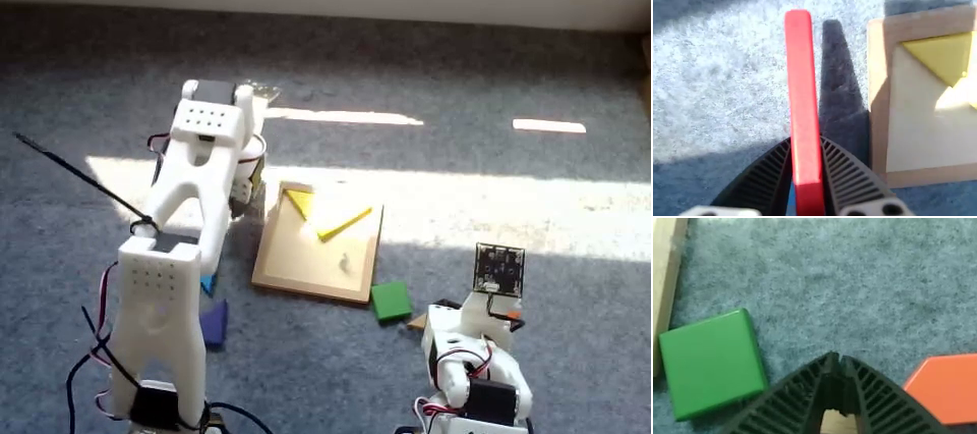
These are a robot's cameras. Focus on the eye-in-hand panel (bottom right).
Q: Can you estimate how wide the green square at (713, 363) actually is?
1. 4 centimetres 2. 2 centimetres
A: 1.
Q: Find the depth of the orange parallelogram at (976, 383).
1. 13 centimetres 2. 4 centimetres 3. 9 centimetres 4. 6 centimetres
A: 1.
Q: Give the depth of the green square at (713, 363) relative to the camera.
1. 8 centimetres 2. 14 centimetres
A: 2.
